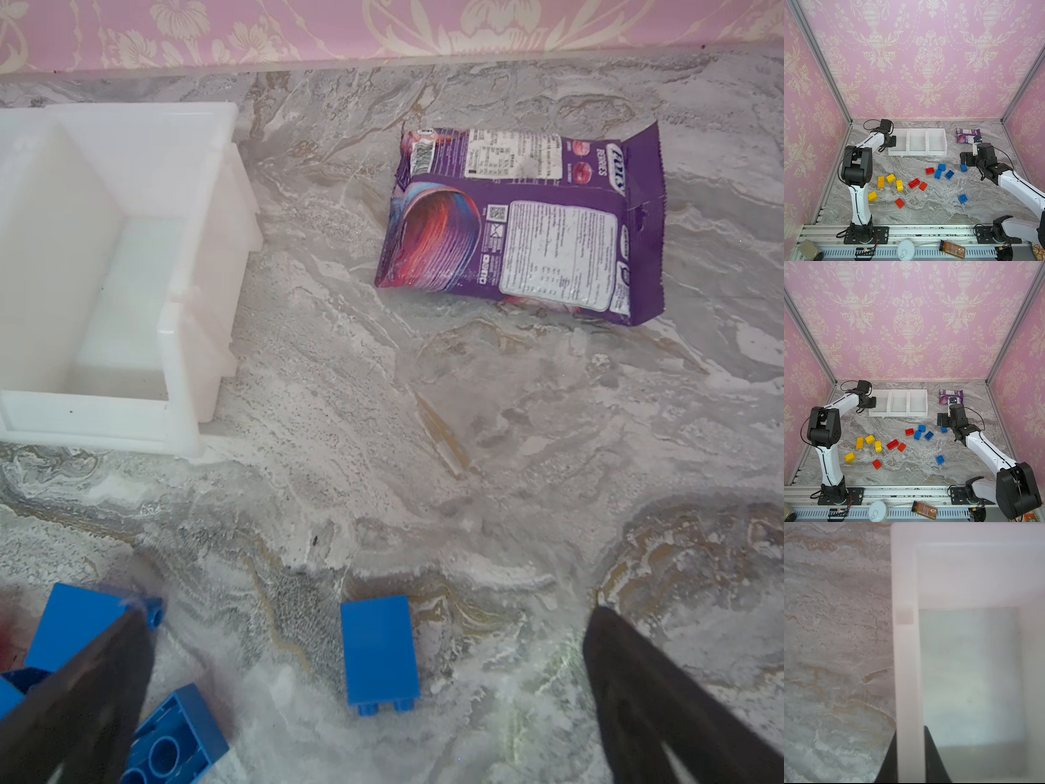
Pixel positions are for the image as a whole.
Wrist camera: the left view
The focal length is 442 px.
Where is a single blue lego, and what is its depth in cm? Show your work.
Pixel: (378, 651)
Edges: (345, 660), (415, 651)
Apparent size = √((415 - 345)² + (660 - 651)²) = 71 px
Real size ≈ 3.1 cm
Distance = focal length × real size / apparent size = 442 × 3.1 / 71 = 19.3 cm
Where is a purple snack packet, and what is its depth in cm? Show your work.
Pixel: (520, 224)
Edges: (389, 221), (663, 224)
Apparent size = √((663 - 389)² + (224 - 221)²) = 274 px
Real size ≈ 16.0 cm
Distance = focal length × real size / apparent size = 442 × 16.0 / 274 = 25.8 cm
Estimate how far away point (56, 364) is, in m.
0.267
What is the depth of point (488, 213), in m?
0.265
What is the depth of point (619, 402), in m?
0.245
